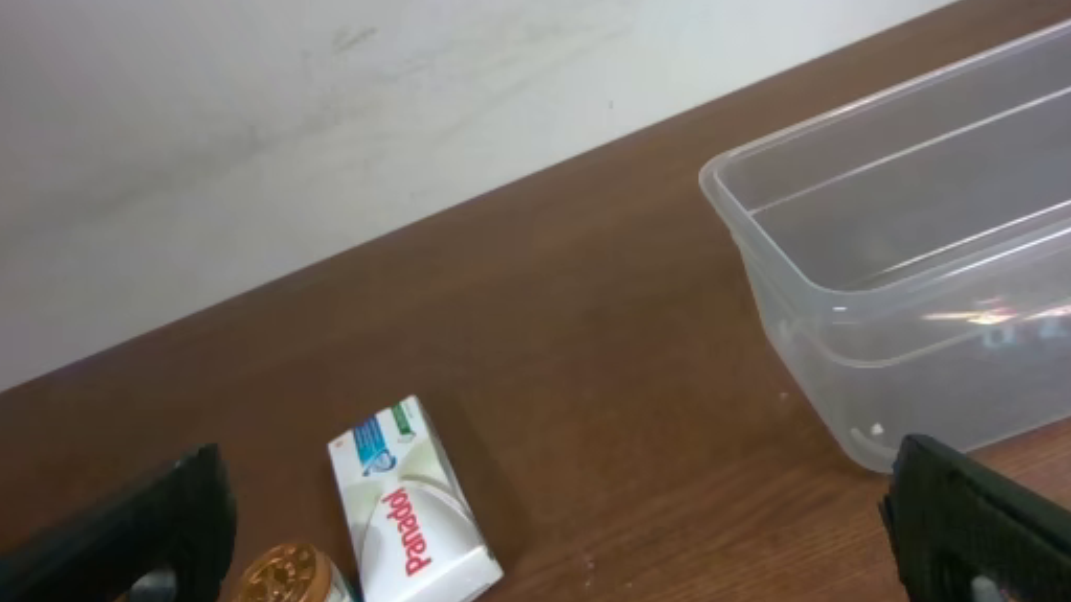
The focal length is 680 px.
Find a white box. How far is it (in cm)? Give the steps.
Location: (423, 554)
Endpoints: (354, 541), (460, 490)
Size in the image = sqrt((460 - 354)^2 + (541 - 490)^2) = 118 px
Real size: about 4.9 cm
Depth = focal length * real size / size in the image = 680 * 4.9 / 118 = 28.2 cm
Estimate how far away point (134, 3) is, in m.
0.525
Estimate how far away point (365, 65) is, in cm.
57.5
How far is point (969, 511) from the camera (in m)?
0.077
